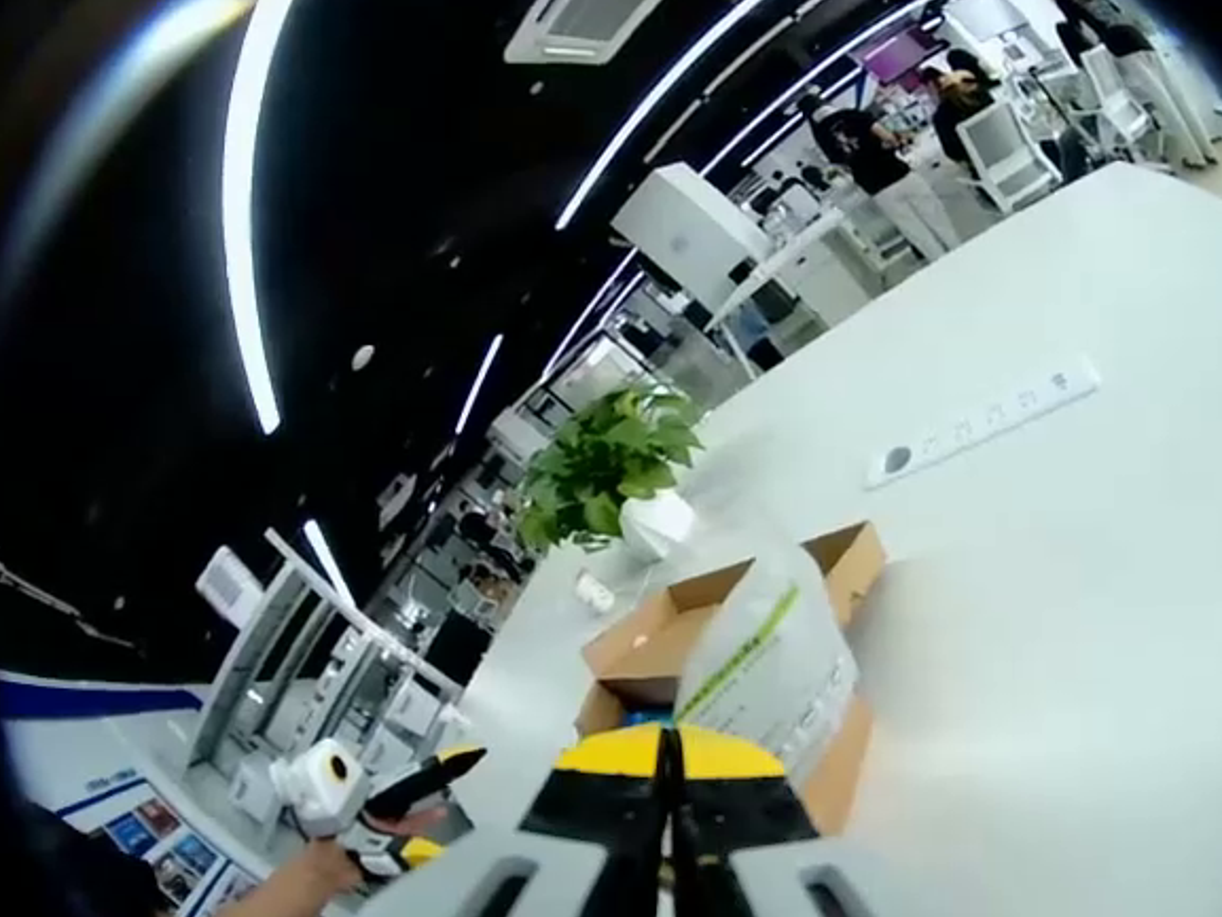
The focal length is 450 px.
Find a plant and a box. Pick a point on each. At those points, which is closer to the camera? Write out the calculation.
Plant: at (613, 454), depth ~ 71.4 cm
Box: at (617, 655), depth ~ 50.2 cm
Compare the depths: 50.2 < 71.4
Closer: box
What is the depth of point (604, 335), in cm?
604.2
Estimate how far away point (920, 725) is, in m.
0.245
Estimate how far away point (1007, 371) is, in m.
0.370
